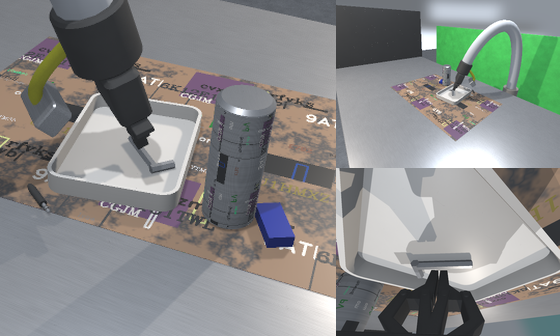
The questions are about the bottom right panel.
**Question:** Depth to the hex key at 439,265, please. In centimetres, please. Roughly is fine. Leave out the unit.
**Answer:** 11

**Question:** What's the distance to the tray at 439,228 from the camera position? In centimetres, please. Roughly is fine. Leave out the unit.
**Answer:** 8

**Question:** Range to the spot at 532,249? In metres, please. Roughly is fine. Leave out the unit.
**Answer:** 0.10

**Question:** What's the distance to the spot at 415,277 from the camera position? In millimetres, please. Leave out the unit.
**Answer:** 138

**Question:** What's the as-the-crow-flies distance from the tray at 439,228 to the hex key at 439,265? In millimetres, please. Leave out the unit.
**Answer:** 43

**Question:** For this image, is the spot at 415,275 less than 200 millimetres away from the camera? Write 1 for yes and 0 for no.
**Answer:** 1

